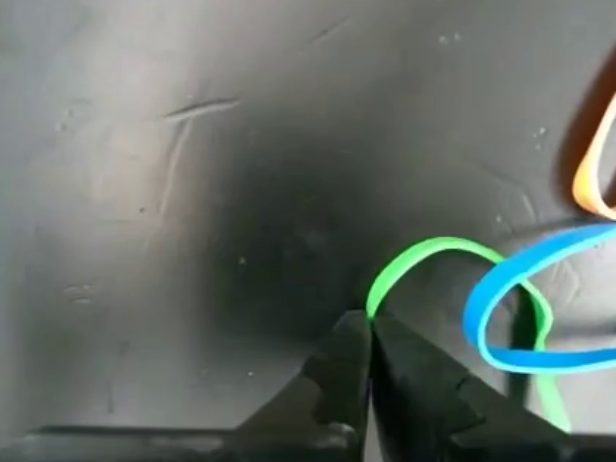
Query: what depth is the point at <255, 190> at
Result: Its depth is about 97 millimetres.
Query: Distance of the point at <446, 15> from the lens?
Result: I'd say 97 millimetres.
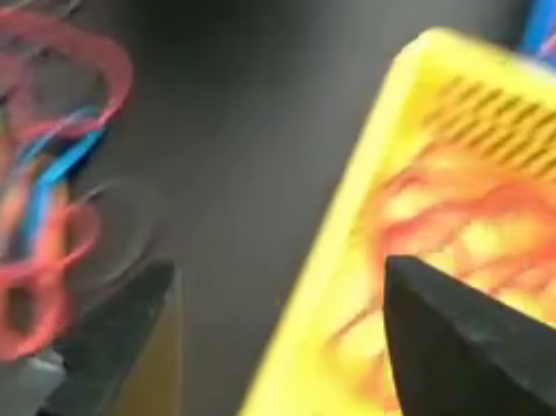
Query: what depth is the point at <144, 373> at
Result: Its depth is about 77 millimetres.
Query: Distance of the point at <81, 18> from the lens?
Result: I'd say 318 millimetres.
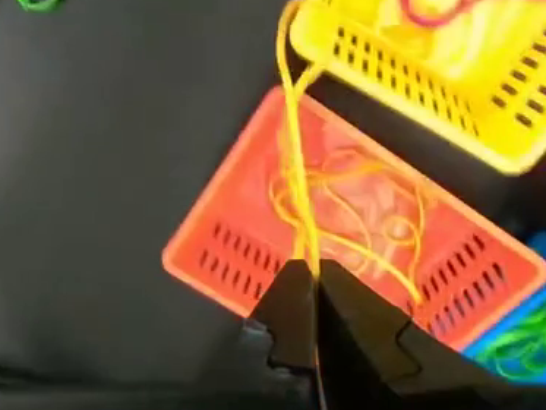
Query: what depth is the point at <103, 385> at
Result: Its depth is about 358 millimetres.
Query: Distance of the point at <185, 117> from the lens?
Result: I'd say 263 millimetres.
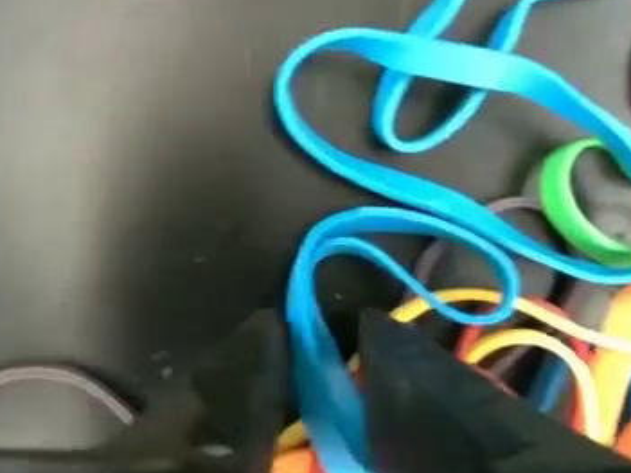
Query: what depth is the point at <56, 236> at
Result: Its depth is about 101 millimetres.
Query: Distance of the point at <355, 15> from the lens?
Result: I'd say 110 millimetres.
